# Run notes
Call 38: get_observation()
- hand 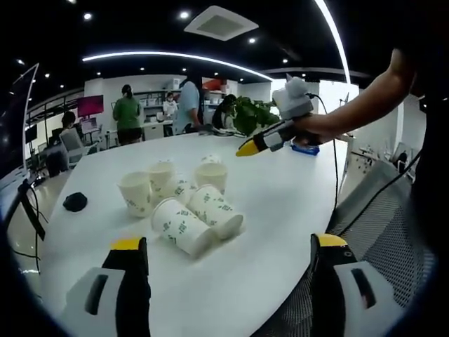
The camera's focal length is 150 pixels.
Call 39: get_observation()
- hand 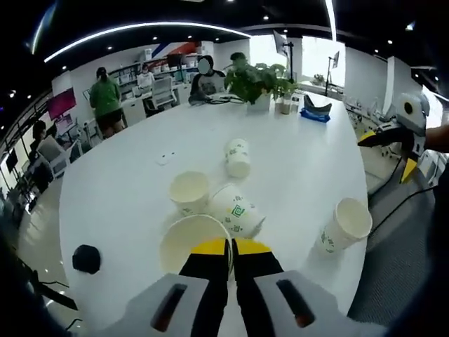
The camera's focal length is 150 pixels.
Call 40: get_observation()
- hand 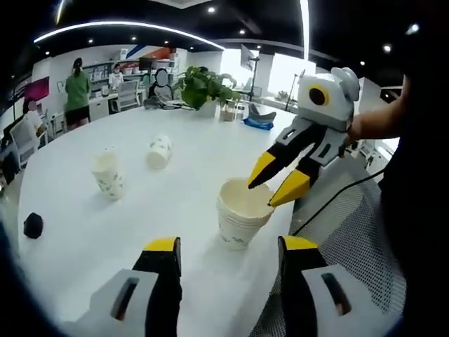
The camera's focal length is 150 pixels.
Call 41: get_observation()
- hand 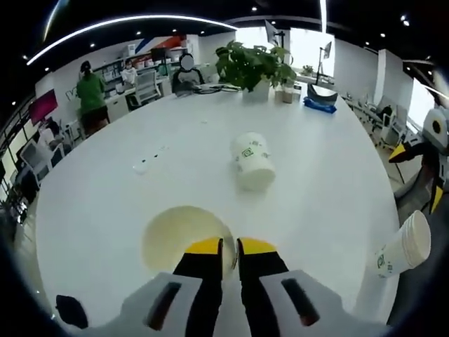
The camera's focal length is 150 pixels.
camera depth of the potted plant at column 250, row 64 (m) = 0.486
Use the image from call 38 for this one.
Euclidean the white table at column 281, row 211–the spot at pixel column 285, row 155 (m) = 0.480
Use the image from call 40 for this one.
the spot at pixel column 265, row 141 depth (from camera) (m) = 0.653
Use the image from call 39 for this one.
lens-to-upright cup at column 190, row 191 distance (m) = 0.225
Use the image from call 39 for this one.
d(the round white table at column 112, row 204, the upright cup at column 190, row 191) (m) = 0.269
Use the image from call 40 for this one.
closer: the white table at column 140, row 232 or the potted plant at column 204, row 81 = white table
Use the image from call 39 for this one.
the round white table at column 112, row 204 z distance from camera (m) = 0.301
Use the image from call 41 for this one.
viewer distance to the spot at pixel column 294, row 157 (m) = 0.305
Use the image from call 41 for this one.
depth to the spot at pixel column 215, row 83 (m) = 1.074
